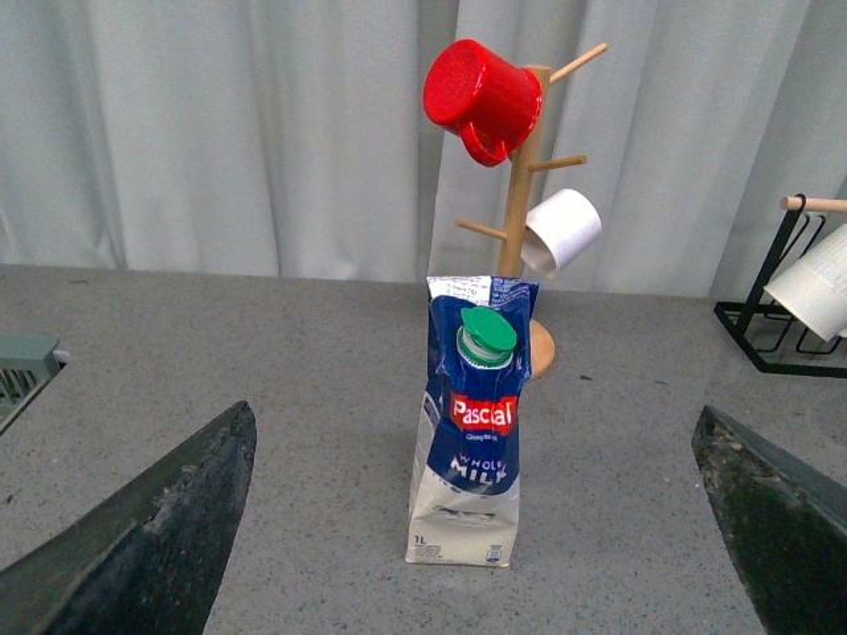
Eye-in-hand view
> left or right of the gripper, the cup seen at (x=481, y=98)? Format: JSON
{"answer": "right"}
> So how far away from us is the cup seen at (x=481, y=98) in this picture? In millimetres, please. Format: JSON
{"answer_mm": 385}
